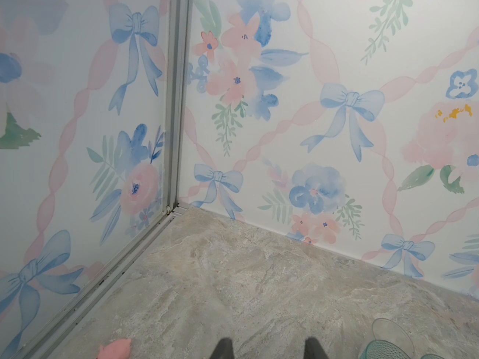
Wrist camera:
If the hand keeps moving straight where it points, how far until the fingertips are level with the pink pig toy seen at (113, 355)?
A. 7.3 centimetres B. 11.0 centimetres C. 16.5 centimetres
C.

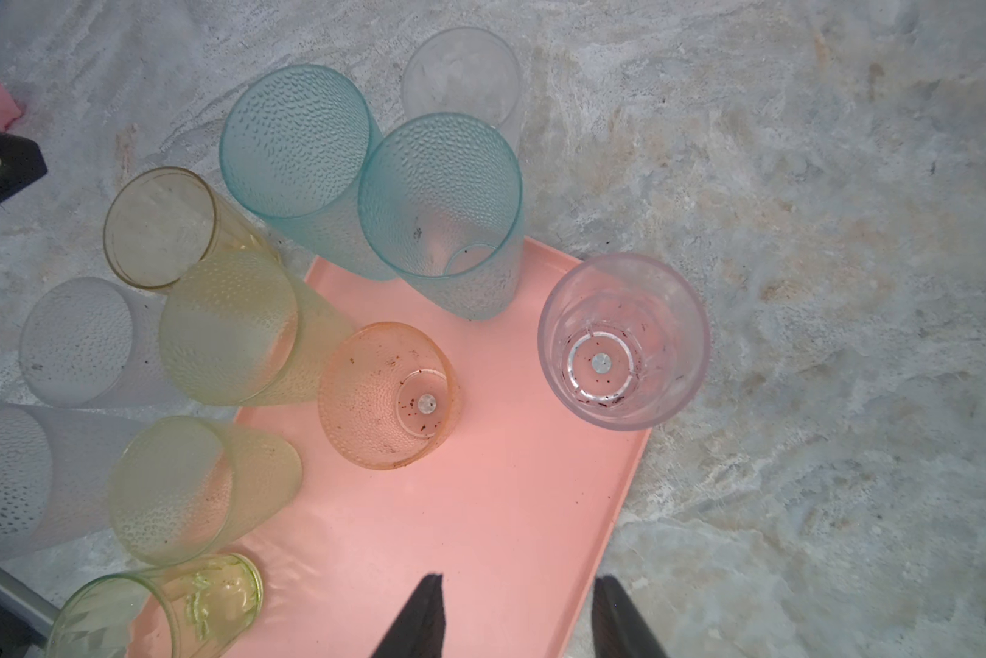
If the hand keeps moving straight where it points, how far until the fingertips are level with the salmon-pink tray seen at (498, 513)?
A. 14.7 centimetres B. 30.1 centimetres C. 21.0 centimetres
A.

